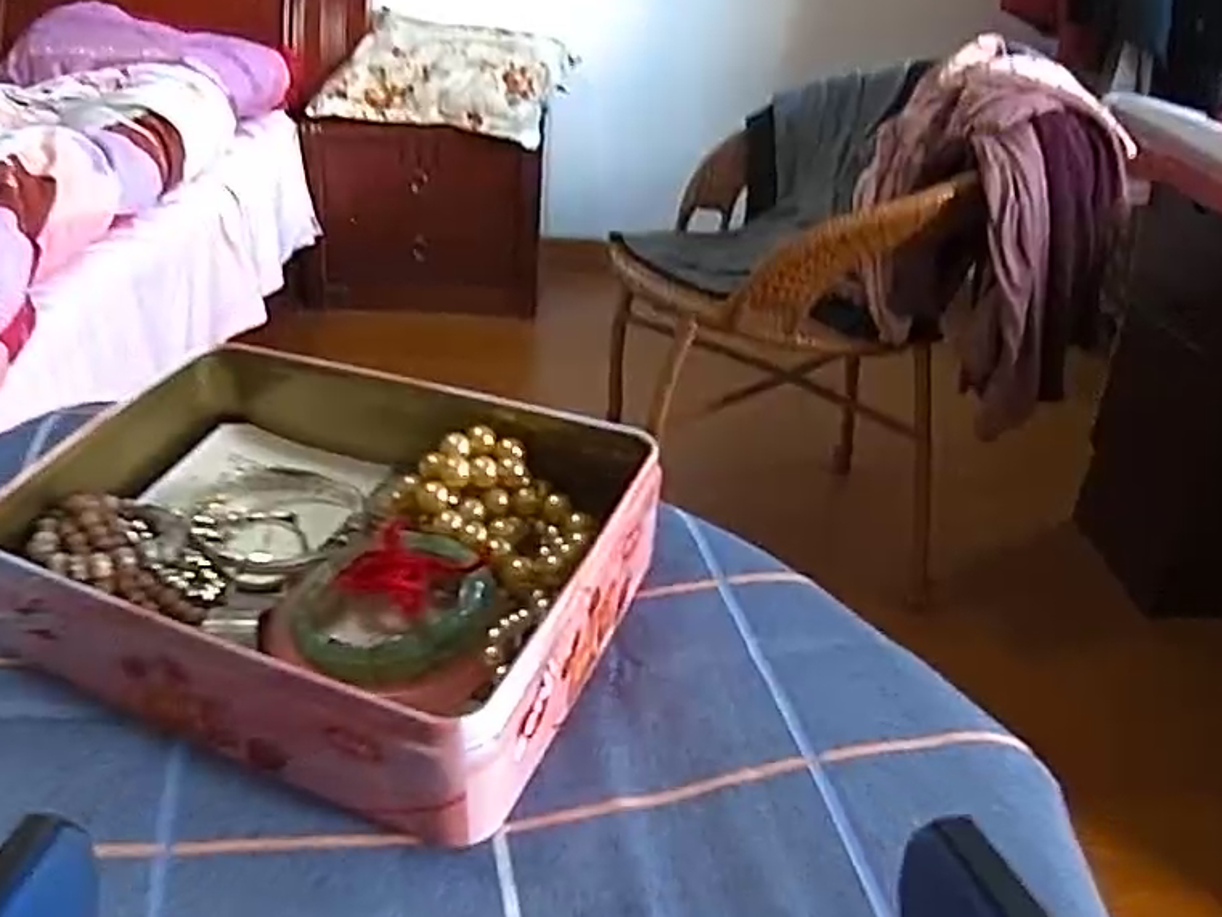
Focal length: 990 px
Q1. What depth does the camera see the wooden nightstand at (x=424, y=209) at? No need to be exact.
A1. 2.1 meters

Q2. Can I get the width of the wooden nightstand at (x=424, y=209)? No need to be exact.
A2. 0.5 meters

